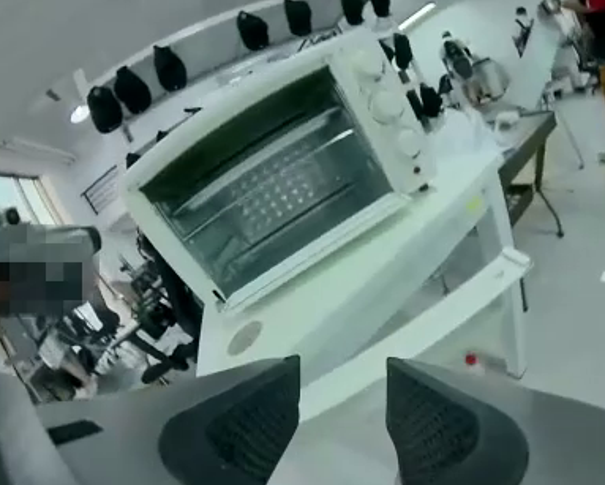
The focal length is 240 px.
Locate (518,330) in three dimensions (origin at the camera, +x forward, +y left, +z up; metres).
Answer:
(0.432, -0.538, -0.230)

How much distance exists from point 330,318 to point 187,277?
23.7 centimetres

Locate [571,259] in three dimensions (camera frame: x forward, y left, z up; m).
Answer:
(0.664, -1.187, -0.078)

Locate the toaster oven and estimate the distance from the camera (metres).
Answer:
(362, 128), 0.318 metres

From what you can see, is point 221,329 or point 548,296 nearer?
point 221,329

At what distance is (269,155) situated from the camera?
0.361 m

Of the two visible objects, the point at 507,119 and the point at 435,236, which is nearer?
the point at 435,236

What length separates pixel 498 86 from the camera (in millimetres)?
3069

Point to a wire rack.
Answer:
(261,198)

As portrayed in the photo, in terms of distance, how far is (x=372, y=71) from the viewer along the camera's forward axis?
27.4 centimetres

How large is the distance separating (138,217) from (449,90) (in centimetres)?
609.1

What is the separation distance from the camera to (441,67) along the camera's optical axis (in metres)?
3.916

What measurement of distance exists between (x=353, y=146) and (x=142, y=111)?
4.057 ft

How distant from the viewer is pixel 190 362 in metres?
1.445

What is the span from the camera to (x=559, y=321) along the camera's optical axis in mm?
545

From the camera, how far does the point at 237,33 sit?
4.169ft

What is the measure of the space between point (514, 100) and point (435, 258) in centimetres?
176.2

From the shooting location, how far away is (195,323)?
53.48 inches

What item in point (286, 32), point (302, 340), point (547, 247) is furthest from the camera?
point (286, 32)
